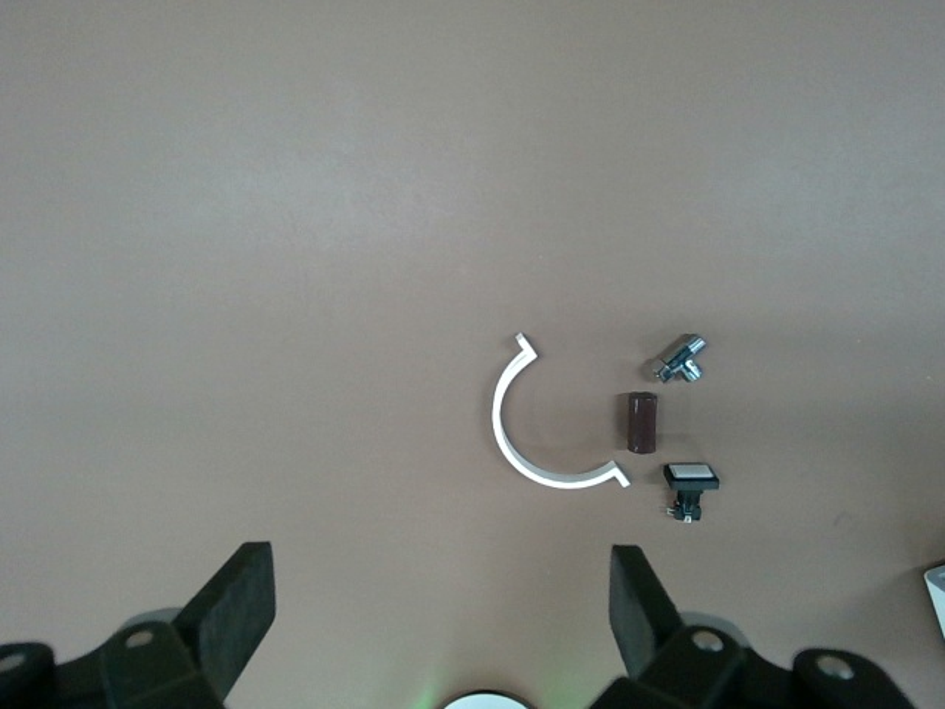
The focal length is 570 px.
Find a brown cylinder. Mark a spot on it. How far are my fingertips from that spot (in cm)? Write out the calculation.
Where the fingertips would meet: pixel (441, 577), depth: about 16.4 cm
Brown cylinder: pixel (641, 432), depth: about 59.8 cm
Forward = object depth - fingertip depth = 59.8 - 16.4 = 43.4 cm
Right of the fingertips: about 18.2 cm
Down from the fingertips: about 1.2 cm
Straight-line distance = sqrt(forward^2 + right^2 + down^2) = sqrt(43.4^2 + 18.2^2 + 1.2^2) = 47.1 cm
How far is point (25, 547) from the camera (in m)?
0.687
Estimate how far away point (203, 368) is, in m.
0.634
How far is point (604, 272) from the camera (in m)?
0.594
